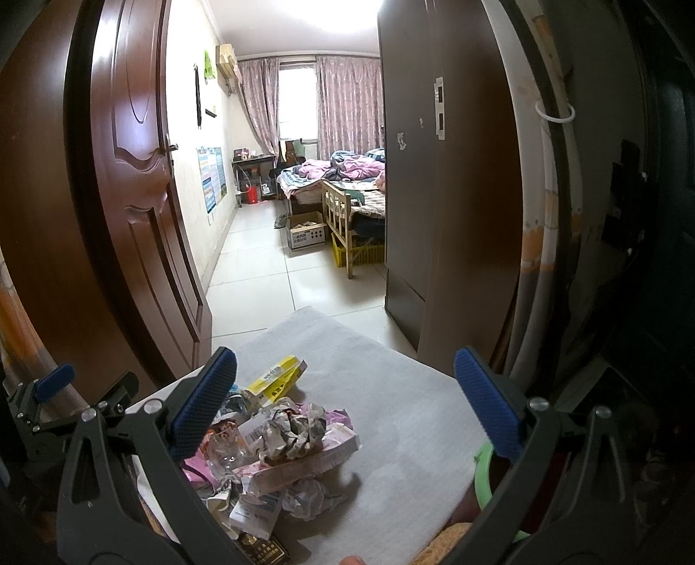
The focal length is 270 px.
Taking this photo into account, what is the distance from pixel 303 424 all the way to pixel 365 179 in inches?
98.04

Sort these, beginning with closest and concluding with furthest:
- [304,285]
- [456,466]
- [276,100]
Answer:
[456,466]
[304,285]
[276,100]

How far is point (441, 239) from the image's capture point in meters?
0.58

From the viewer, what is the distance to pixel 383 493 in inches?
10.87

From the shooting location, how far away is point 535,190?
0.27m

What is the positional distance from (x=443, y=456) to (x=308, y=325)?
1.374 feet

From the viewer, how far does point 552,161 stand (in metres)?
0.23

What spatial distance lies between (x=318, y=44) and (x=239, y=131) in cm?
201.3

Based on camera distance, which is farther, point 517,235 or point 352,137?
point 352,137

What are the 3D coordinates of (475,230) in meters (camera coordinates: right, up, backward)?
(0.242, 0.080, -0.452)

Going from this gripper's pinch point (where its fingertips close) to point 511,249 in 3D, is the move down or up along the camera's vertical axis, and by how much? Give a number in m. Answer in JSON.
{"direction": "up", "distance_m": 0.076}

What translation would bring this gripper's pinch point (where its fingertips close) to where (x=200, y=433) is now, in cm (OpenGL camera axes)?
(-4.9, -1.6, 6.2)

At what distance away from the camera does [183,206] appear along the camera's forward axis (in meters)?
1.40

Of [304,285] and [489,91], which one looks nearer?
[489,91]

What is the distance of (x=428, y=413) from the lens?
39.5 centimetres

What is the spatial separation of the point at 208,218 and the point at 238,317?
43.07 inches

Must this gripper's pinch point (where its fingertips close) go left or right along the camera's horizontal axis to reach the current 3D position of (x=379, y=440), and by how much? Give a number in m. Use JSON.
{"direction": "right", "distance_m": 0.052}

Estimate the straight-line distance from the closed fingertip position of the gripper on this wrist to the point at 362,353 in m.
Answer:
0.43

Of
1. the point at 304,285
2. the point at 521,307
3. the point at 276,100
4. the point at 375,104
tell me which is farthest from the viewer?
the point at 375,104

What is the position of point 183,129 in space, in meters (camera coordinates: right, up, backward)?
(-1.099, 0.972, -1.366)

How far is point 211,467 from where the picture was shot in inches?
9.87

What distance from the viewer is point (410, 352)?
1141 mm

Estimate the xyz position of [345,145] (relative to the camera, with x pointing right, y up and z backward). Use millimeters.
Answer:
(-12, 2283, -4394)

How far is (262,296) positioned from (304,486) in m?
1.44

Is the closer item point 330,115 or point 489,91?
point 489,91

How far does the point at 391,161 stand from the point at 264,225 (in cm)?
220.6

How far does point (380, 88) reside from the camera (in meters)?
4.06
